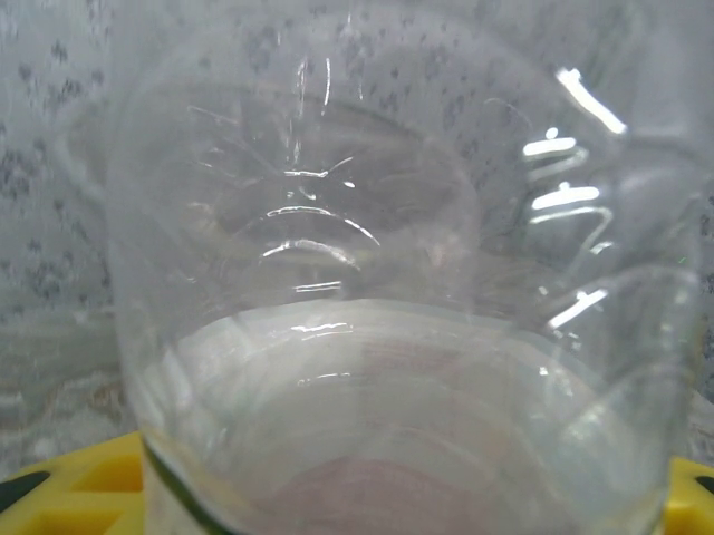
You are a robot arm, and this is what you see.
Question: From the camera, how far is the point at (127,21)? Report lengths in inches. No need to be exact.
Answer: 15in

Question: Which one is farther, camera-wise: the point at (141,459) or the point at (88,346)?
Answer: The point at (88,346)

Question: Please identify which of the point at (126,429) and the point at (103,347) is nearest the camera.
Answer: The point at (126,429)

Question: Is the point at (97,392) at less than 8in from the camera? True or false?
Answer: False

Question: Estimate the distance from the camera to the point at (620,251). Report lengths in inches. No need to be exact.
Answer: 22in

